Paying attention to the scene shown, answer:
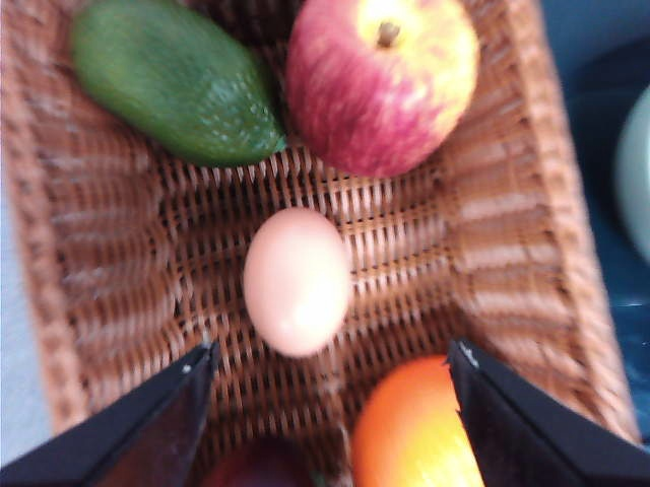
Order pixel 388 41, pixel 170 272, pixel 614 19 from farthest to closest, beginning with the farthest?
pixel 614 19, pixel 170 272, pixel 388 41

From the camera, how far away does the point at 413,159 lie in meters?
0.177

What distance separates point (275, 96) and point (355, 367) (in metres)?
0.125

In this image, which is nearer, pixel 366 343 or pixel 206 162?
pixel 206 162

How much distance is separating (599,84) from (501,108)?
94mm

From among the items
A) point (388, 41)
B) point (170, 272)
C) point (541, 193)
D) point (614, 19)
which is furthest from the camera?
point (614, 19)

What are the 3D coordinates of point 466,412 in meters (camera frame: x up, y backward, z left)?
(-0.042, -0.113, -0.031)

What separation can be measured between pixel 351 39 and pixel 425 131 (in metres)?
0.039

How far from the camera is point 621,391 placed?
172 mm

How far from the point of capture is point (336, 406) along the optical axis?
8.40 inches

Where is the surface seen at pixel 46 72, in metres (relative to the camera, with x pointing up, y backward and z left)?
(0.060, -0.164, 0.103)

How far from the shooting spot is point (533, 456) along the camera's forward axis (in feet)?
0.273

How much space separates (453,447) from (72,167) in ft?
0.545

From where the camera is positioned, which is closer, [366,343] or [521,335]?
[521,335]

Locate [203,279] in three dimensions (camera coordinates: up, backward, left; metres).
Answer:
(-0.017, -0.209, 0.061)

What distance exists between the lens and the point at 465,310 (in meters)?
0.220

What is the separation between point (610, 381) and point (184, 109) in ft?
0.600

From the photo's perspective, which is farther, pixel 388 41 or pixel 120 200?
pixel 120 200

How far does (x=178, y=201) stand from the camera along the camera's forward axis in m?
0.208

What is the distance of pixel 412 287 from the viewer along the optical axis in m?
0.220

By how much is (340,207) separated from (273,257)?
2.14 inches

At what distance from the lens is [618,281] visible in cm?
23.8

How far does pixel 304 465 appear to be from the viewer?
0.567 feet
